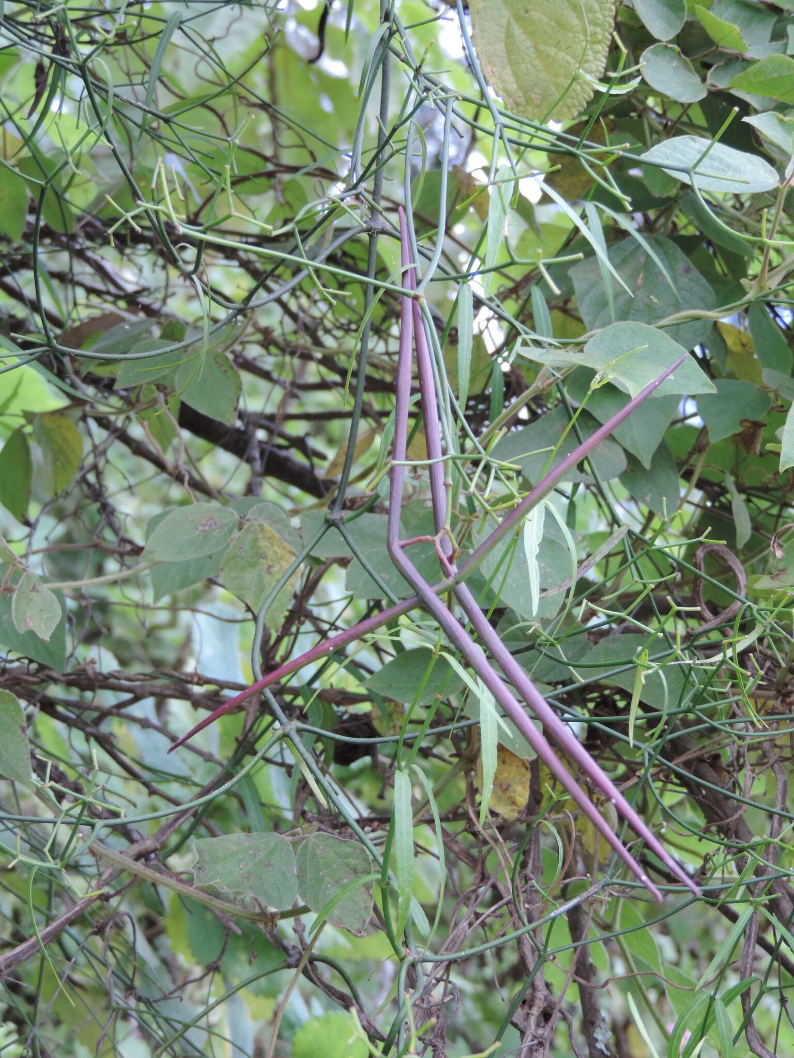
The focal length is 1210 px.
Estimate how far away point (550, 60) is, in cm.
67.7
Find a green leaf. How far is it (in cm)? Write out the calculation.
Pixel: (402, 846)
Opposite edges: (398, 935), (402, 773)
Span in pixels = sqrt((402 - 398)**2 + (935 - 773)**2) = 162 px
Physical span ~ 6.3 cm
Depth = focal length * physical span / span in pixels = 1210 * 6.3 / 162 = 47.1 cm
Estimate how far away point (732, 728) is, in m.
0.68
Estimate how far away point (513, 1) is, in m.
0.68
